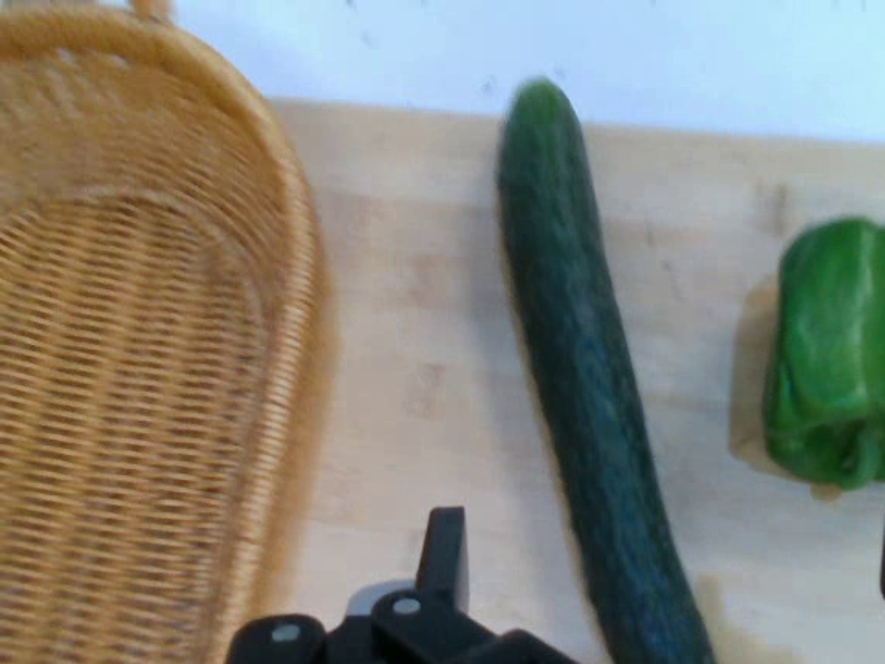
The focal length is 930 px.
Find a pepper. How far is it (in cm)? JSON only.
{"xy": [865, 361], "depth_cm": 28.9}
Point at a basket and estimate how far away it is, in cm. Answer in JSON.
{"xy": [140, 387], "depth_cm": 39.0}
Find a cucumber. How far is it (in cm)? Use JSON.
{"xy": [593, 387], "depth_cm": 33.2}
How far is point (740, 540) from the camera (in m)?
0.34
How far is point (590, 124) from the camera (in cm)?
40.6
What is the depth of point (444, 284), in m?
0.39
